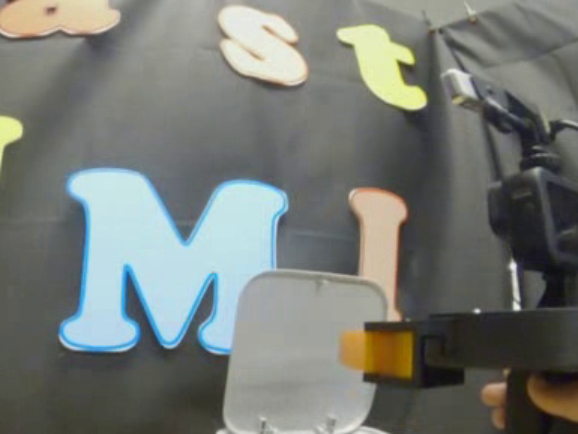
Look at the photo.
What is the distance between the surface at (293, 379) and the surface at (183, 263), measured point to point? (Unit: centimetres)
The distance is about 32.3cm.
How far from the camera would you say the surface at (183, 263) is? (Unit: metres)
I'd estimate 0.789m.
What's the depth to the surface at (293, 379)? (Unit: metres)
It's roughly 0.562m from the lens.
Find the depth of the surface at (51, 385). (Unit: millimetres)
The surface at (51, 385) sits about 627mm away.
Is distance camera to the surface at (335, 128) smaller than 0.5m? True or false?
False.
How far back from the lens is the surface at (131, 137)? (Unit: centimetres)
About 83.3cm.
